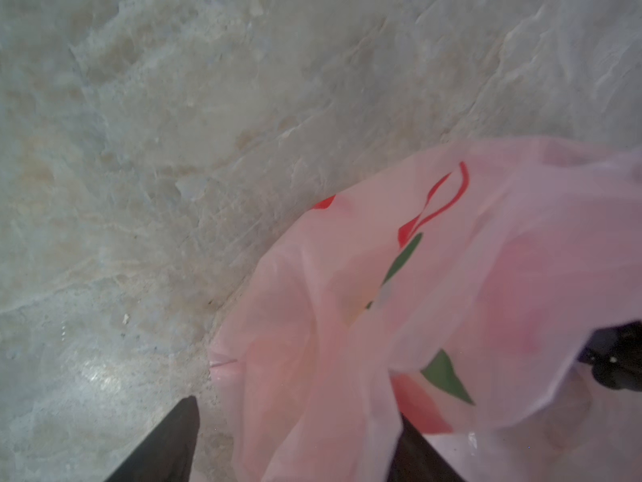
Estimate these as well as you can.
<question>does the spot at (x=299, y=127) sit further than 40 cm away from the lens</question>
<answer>no</answer>
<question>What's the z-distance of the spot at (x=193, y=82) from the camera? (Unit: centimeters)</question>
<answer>15.3 cm</answer>
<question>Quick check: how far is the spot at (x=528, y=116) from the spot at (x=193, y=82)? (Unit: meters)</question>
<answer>0.246 m</answer>
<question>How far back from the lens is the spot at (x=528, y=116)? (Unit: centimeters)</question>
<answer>23.5 cm</answer>
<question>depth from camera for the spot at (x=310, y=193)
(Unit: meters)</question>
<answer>0.174 m</answer>
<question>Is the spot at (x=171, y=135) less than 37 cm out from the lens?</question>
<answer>yes</answer>
